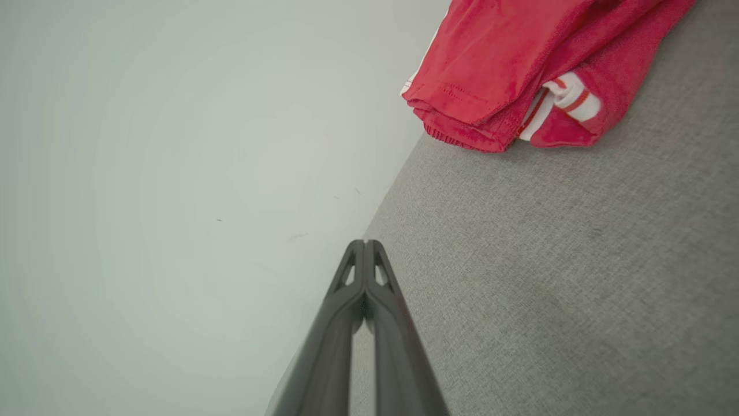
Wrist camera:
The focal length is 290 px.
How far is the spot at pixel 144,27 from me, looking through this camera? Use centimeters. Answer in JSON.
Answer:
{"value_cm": 45.6}
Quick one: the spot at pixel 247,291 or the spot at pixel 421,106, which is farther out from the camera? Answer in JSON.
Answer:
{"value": "spot at pixel 247,291"}
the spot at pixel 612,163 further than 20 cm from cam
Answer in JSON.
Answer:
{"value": false}
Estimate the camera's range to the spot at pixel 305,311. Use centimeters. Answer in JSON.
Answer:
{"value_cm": 75.4}
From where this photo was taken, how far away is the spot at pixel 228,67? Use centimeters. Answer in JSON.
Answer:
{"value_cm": 49.8}
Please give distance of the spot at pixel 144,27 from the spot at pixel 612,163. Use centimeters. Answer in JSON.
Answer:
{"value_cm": 65.8}
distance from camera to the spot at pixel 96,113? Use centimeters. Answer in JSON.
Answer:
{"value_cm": 50.6}
